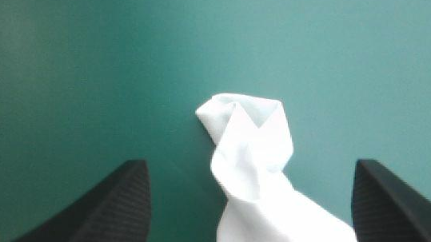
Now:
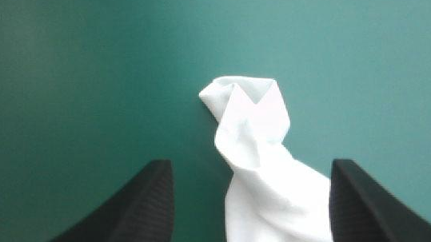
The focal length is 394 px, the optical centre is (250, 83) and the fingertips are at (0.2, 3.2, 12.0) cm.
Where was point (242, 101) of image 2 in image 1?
[244, 122]
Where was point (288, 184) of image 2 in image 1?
[288, 219]
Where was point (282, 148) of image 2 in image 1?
[283, 178]
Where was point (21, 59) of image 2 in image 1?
[6, 57]
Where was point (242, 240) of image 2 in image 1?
out of view
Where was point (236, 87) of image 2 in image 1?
[237, 106]
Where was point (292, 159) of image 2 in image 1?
[293, 190]
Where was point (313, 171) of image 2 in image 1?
[314, 204]
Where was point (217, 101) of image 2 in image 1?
[216, 121]
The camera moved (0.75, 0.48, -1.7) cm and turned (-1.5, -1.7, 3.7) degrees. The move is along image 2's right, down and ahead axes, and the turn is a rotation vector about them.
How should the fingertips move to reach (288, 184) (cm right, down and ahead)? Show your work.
Same point in image 1: (288, 219)
Lens distortion: small
Without the rotation = (288, 219) rotated by (1.5, 1.7, -3.7) degrees = (308, 205)
Disparity in y = 205 - 184 = 21 px
Pixels from centre = 205 - 83 = 122 px
Depth = (focal length · move down - pixels from centre · move ahead) / disparity = (394 · 0.48 - 122 · (-1.7)) / 21 = (189.12 - (-207.4)) / 21 = 396.52 / 21 = 18.9 cm
Right of the camera = (x - centre x) · depth / focal length = (288 - 250) · 18.9 / 394 = 1.8 cm
Down from the camera = (y - centre y) · depth / focal length = (184 - 83) · 18.9 / 394 = 4.8 cm
Offset = (right, down, depth) - fingertips = (1.8, 4.8, 18.9) - (0.2, 3.2, 12.0) = (1.6, 1.6, 6.9) cm
Between the fingers? no
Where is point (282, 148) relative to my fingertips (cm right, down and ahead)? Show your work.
Same point in image 1: (283, 178)
Lens distortion: small
Without the rotation = (283, 178) rotated by (1.5, 1.7, -3.7) degrees = (300, 165)
Disparity in x = 300 - 282 = 18 px
Pixels from centre = 300 - 250 = 50 px
Depth = (focal length · move right - pixels from centre · move ahead) / disparity = (394 · 0.75 - 50 · (-1.7)) / 18 = (295.5 - (-85)) / 18 = 380.5 / 18 = 21.1 cm
Right of the camera = (x - centre x) · depth / focal length = (282 - 250) · 21.1 / 394 = 1.7 cm
Down from the camera = (y - centre y) · depth / focal length = (148 - 83) · 21.1 / 394 = 3.5 cm
Offset = (right, down, depth) - fingertips = (1.7, 3.5, 21.1) - (0.2, 3.2, 12.0) = (1.5, 0.3, 9.1) cm
Between the fingers? no
